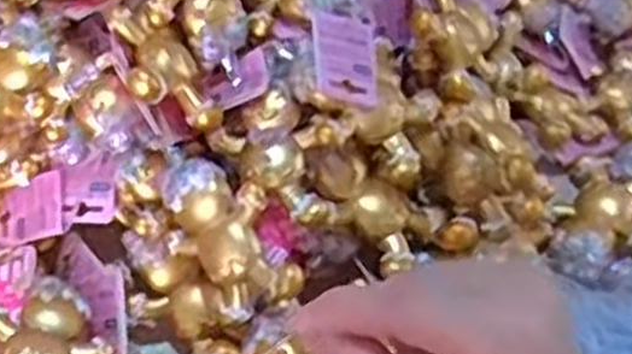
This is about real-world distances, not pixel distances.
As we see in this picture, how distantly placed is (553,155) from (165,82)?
34.4cm

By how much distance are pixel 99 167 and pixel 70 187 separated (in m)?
0.024

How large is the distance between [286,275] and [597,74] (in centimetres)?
39.6

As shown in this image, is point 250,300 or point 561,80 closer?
point 250,300

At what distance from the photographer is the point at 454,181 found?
673 mm

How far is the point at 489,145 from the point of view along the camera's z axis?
0.712 meters

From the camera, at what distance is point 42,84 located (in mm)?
604

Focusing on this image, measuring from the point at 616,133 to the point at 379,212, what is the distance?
275mm

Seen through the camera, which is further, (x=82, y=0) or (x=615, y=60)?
(x=615, y=60)

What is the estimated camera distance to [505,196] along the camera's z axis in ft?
2.183

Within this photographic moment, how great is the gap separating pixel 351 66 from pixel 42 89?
199mm

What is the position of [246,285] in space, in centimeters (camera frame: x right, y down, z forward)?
(-4.4, 6.9, 61.3)

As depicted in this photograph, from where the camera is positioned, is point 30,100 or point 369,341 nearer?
point 369,341

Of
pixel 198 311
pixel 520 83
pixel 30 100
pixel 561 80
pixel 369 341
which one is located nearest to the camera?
pixel 369 341

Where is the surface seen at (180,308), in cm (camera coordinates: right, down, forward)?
(-9.2, 9.0, 65.1)

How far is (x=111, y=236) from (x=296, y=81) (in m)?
0.173

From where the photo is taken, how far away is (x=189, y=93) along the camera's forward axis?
0.616m

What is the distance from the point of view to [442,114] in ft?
2.173

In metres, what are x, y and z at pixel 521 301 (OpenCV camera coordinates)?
(0.069, 0.042, 0.338)

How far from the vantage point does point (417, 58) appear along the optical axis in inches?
29.08

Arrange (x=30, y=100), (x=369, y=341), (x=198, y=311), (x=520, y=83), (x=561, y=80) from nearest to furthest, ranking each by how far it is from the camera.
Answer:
(x=369, y=341), (x=30, y=100), (x=198, y=311), (x=520, y=83), (x=561, y=80)

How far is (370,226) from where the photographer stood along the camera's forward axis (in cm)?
66.0

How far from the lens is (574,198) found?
0.789m
